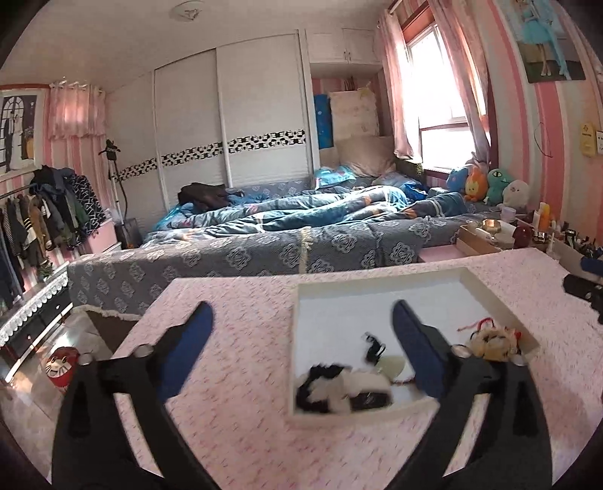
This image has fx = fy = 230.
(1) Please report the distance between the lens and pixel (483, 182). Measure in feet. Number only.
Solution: 3.3
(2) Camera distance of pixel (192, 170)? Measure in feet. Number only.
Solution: 8.5
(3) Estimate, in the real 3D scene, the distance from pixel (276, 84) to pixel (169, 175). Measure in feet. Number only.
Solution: 5.7
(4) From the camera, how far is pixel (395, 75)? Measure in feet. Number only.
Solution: 5.4
